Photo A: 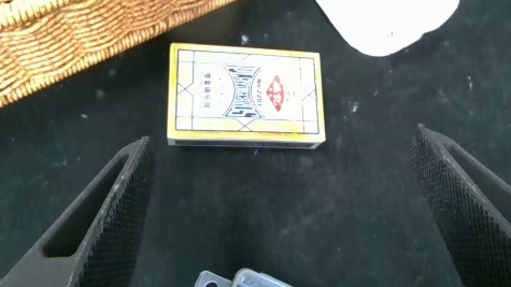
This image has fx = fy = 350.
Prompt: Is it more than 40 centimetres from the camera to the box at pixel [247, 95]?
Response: No.

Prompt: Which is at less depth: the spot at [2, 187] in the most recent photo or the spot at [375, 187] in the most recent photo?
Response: The spot at [2, 187] in the most recent photo.

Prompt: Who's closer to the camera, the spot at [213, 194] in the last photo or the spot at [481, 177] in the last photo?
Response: The spot at [481, 177] in the last photo.

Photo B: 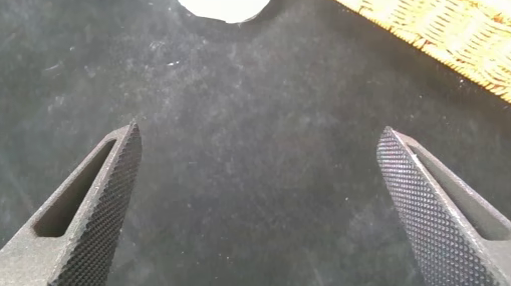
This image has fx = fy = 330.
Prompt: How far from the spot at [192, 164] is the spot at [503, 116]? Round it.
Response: ~24 centimetres.

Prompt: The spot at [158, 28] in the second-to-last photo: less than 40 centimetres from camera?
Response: Yes.

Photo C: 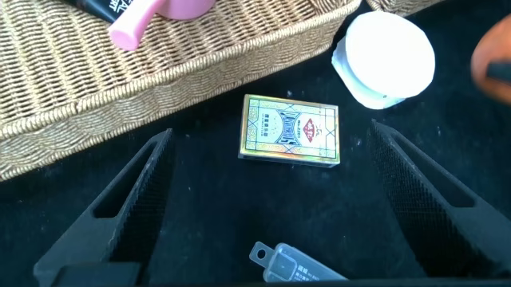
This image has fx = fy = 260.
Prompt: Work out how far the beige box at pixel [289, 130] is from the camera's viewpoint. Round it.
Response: ~25 centimetres.

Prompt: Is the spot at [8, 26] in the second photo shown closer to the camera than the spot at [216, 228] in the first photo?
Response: No.

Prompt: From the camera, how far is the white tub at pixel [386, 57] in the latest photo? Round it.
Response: ~26 centimetres.

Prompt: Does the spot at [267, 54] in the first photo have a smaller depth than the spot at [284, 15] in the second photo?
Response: Yes.

